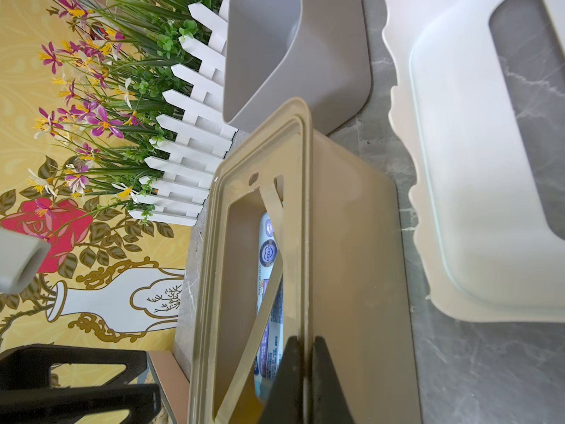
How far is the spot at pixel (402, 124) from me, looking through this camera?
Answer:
16.7 centimetres
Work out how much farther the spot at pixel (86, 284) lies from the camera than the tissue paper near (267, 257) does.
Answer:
31.6 centimetres
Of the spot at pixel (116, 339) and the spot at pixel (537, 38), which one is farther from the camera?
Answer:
the spot at pixel (116, 339)
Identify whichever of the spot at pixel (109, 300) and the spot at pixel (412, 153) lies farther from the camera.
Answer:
the spot at pixel (109, 300)
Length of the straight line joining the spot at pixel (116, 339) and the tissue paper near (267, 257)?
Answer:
52.3 centimetres
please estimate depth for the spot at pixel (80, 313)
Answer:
50.1 centimetres
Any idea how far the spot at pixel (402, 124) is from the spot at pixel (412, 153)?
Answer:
2.3 centimetres
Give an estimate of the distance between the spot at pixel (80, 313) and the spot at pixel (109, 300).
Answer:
4.7 centimetres
